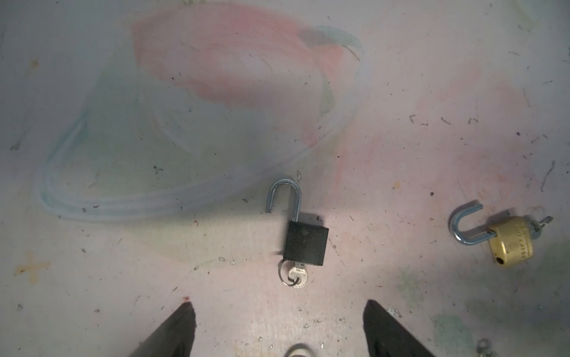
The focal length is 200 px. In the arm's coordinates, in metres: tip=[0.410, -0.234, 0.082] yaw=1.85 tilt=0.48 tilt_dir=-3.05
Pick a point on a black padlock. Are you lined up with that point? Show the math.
Black padlock: at (305, 244)
Where the gripper would land: (267, 261)
Gap right in the image ~ 0.029 m
Gap up in the image ~ 0.015 m
Image right, in the arm's axes = (cos(yaw), sin(yaw)) = (cos(1.85), sin(1.85)) = (-0.276, 0.961)
Image up, in the arm's axes = (-sin(yaw), cos(yaw)) = (-0.961, -0.276)
Move = gap right * image right + gap up * image up = 0.029 * (-0.276, 0.961) + 0.015 * (-0.961, -0.276) = (-0.022, 0.024) m
Target = tip + move = (0.410, -0.234) + (-0.022, 0.024) = (0.388, -0.210) m
Distance to move = sqrt((-0.022)**2 + 0.024**2) = 0.033 m
Lined up (within 0.02 m)? 0.033 >= 0.02, so no
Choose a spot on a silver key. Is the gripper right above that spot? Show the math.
Silver key: at (297, 275)
Where the gripper would land: (267, 261)
Gap right in the image ~ 0.024 m
Gap up in the image ~ -0.010 m
Image right, in the arm's axes = (cos(yaw), sin(yaw)) = (cos(1.85), sin(1.85)) = (-0.276, 0.961)
Image up, in the arm's axes = (-sin(yaw), cos(yaw)) = (-0.961, -0.276)
Move = gap right * image right + gap up * image up = 0.024 * (-0.276, 0.961) + (-0.010) * (-0.961, -0.276) = (0.003, 0.026) m
Target = tip + move = (0.410, -0.234) + (0.003, 0.026) = (0.413, -0.208) m
Distance to move = sqrt(0.003**2 + 0.026**2) = 0.026 m
Lined up (within 0.02 m)? 0.026 >= 0.02, so no
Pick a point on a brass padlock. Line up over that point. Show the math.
Brass padlock: at (512, 240)
Where the gripper would land: (267, 261)
Gap right in the image ~ 0.209 m
Gap up in the image ~ 0.014 m
Image right, in the arm's axes = (cos(yaw), sin(yaw)) = (cos(1.85), sin(1.85)) = (-0.276, 0.961)
Image up, in the arm's axes = (-sin(yaw), cos(yaw)) = (-0.961, -0.276)
Move = gap right * image right + gap up * image up = 0.209 * (-0.276, 0.961) + 0.014 * (-0.961, -0.276) = (-0.071, 0.197) m
Target = tip + move = (0.410, -0.234) + (-0.071, 0.197) = (0.339, -0.037) m
Distance to move = sqrt((-0.071)**2 + 0.197**2) = 0.209 m
Already lined up (within 0.02 m)? 0.209 >= 0.02, so no
